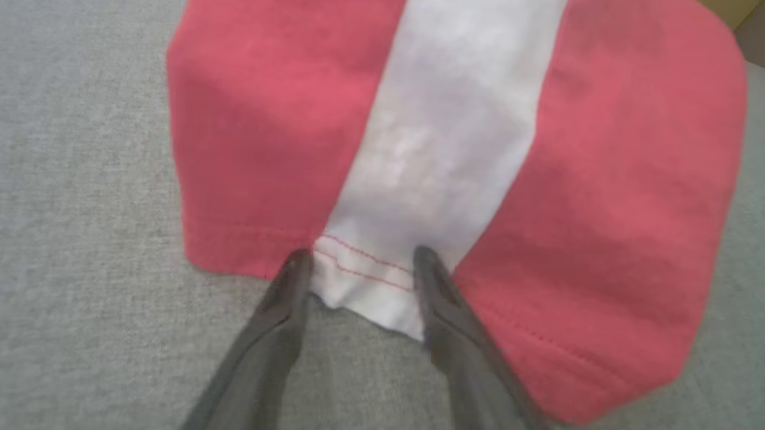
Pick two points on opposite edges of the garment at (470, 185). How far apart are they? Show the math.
Real size ≈ 14.6 cm
Endpoints: (180, 185), (733, 185)
Size in pixels = 733 − 180 = 553 px
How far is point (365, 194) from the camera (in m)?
0.091
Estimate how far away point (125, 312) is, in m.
0.091
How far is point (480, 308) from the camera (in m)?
0.100
